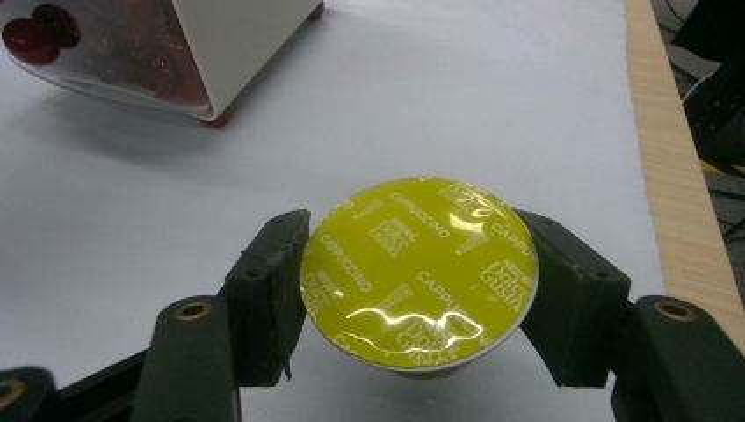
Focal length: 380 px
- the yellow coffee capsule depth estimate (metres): 0.08
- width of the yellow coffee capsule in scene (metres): 0.05
